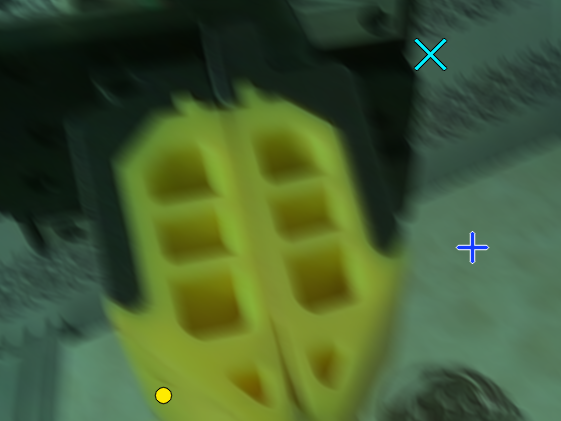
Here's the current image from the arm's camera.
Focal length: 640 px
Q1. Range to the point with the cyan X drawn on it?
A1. About 30.1 inches

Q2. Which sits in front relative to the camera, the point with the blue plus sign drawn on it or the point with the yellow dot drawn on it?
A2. The point with the yellow dot drawn on it

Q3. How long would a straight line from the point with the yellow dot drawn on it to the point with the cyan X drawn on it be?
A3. About 28.2 inches

